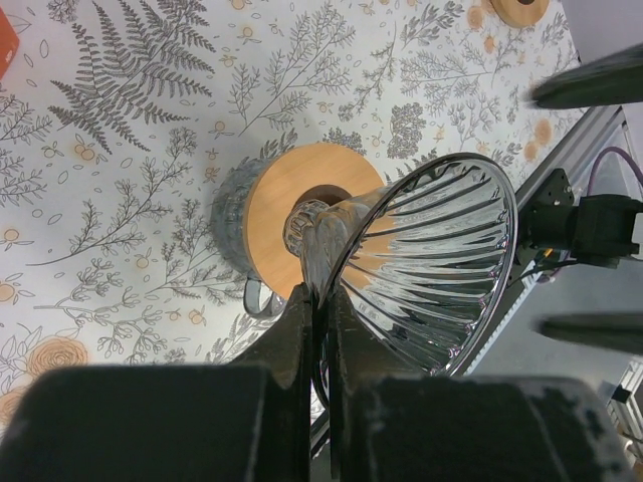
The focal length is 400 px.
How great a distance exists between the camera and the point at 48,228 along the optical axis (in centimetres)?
29.2

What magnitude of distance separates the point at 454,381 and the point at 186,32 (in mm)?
368

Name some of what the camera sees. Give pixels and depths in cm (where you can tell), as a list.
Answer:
- round wooden stand (286, 201): 27.0 cm
- table (121, 131): 30.8 cm
- clear ribbed glass dripper (432, 261)

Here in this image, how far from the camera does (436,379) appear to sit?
3.4 cm

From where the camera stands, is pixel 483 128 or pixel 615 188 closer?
pixel 483 128

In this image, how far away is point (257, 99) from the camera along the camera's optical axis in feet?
1.182

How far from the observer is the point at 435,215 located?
0.182 meters

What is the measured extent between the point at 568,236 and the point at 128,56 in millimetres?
538

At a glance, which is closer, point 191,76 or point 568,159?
point 191,76

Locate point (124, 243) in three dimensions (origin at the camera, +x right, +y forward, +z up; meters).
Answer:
(-0.166, 0.319, -0.001)

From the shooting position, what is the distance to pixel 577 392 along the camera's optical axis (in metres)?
0.032

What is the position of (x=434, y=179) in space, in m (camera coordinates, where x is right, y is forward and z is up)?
(0.042, 0.156, 0.025)

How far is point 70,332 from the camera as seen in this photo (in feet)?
1.006

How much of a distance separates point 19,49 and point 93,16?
56mm

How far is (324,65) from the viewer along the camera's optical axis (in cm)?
39.0

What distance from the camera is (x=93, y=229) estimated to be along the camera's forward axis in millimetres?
307

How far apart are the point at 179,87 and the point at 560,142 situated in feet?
1.835

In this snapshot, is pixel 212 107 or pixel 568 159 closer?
pixel 212 107
